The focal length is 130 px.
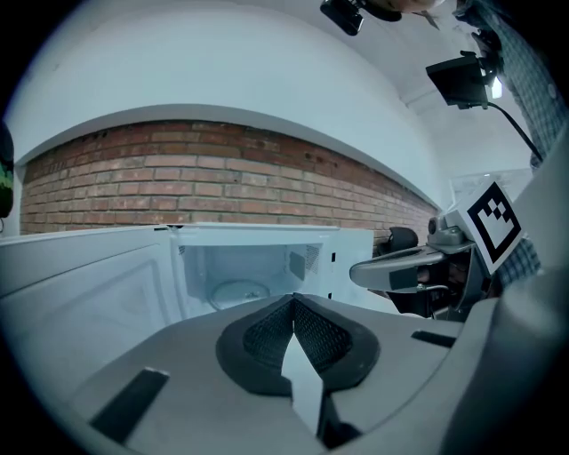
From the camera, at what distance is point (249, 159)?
543 millimetres

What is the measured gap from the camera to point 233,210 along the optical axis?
52.6 cm

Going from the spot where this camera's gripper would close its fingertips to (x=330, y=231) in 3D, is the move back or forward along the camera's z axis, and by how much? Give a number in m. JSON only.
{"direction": "forward", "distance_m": 0.181}

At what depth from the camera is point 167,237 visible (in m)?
0.16

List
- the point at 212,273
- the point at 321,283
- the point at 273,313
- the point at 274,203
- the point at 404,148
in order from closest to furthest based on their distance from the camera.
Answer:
1. the point at 273,313
2. the point at 321,283
3. the point at 212,273
4. the point at 274,203
5. the point at 404,148

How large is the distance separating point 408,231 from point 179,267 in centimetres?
130.2

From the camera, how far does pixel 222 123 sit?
48.5 centimetres

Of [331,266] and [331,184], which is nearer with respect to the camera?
[331,266]

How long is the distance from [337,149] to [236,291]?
809 millimetres

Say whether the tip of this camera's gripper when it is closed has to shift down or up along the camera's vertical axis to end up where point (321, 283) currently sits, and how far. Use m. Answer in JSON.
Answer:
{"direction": "down", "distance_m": 0.079}

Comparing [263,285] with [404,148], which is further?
[404,148]

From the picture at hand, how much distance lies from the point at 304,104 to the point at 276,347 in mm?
773

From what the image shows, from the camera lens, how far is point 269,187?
0.58 m

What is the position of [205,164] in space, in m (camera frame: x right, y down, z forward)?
(-0.340, -0.258, 0.476)

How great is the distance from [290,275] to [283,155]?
534 millimetres

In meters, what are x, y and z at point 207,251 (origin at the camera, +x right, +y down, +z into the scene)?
(-0.277, 0.086, 0.420)

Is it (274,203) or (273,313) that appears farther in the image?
(274,203)

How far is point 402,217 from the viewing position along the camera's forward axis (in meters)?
1.09

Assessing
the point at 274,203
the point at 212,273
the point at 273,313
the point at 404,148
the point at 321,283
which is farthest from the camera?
the point at 404,148

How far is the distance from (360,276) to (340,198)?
68.3cm

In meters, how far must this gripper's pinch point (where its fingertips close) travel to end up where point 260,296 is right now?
0.32

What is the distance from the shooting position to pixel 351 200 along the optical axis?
78.1cm

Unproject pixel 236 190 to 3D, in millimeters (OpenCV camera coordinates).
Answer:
(-216, -152, 528)

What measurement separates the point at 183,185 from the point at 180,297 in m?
0.46

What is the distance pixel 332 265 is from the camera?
301 millimetres

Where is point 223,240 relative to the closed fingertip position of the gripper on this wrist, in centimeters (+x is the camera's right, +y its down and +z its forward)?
(-11.6, -3.1, 10.2)

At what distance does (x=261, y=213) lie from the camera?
572mm
